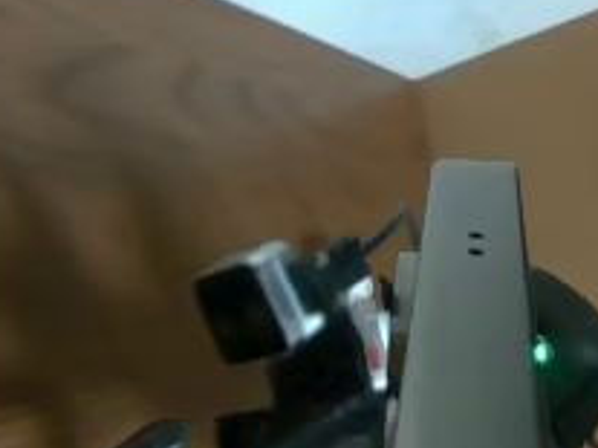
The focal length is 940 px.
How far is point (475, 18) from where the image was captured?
954 mm

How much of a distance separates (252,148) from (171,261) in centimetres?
16.2

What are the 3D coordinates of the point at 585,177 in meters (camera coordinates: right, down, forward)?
(0.330, -0.052, 1.045)

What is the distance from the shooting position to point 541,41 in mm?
1073

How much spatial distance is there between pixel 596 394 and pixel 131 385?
239 mm

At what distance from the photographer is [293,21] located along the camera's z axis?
0.830 m

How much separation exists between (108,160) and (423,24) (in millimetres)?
478

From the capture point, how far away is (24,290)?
461mm

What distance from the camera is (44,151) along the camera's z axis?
50.2cm

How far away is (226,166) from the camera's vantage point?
66.8 centimetres

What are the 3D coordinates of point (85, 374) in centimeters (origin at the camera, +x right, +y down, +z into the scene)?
(-10.0, 7.2, 48.2)

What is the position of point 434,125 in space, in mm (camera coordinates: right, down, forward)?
(169, -121, 1141)

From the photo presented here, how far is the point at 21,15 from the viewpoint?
0.517 metres

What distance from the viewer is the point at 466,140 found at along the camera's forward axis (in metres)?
1.120

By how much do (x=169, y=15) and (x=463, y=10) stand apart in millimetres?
372

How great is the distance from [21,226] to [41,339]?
0.179 feet

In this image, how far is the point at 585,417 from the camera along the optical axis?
1.317ft
